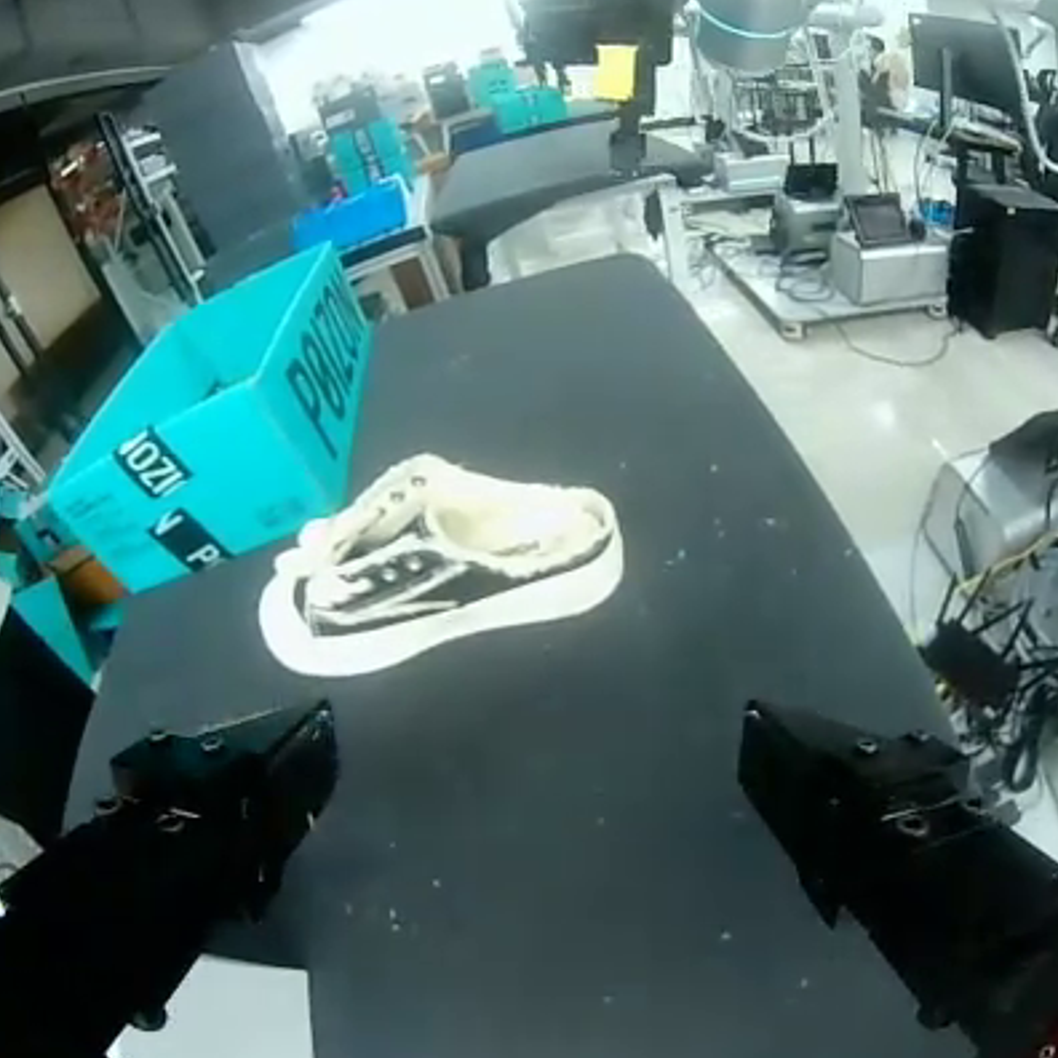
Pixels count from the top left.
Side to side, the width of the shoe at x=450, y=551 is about 11.8 cm.
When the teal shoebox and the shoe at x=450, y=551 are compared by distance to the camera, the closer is the shoe.
